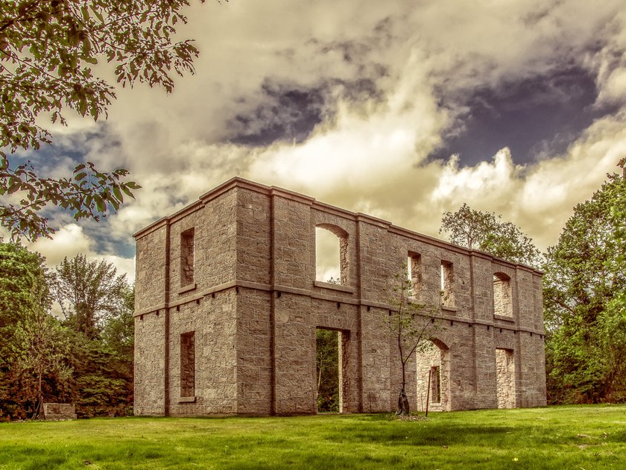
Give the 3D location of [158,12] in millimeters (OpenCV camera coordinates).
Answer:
(-1977, -2847, 7914)

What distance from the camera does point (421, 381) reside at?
28132mm

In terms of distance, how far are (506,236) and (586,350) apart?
10.6 m

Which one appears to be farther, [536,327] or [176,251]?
[536,327]

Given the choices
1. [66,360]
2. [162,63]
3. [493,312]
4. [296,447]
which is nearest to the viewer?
[162,63]

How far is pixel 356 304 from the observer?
2144cm

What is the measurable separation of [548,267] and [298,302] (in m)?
22.0

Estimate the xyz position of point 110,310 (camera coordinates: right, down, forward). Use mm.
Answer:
(-13465, 5041, 41302)

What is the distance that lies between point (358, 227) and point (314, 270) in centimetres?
273

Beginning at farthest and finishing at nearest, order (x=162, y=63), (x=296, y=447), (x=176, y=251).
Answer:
(x=176, y=251) > (x=296, y=447) > (x=162, y=63)

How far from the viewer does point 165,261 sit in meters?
22.5

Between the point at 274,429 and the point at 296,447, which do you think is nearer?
the point at 296,447

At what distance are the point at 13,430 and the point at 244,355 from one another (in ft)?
20.2

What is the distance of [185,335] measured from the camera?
69.7 feet

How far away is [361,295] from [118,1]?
15.4 metres

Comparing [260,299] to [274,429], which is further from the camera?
[260,299]

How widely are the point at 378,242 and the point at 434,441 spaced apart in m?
11.7

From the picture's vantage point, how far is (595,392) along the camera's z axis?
3425 cm

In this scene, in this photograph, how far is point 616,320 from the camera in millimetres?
26957

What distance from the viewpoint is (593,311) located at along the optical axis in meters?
34.3

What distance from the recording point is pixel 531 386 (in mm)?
29102

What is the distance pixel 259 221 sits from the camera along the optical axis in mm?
19371

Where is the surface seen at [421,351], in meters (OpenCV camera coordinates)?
(3.44, 3.68, 19.32)
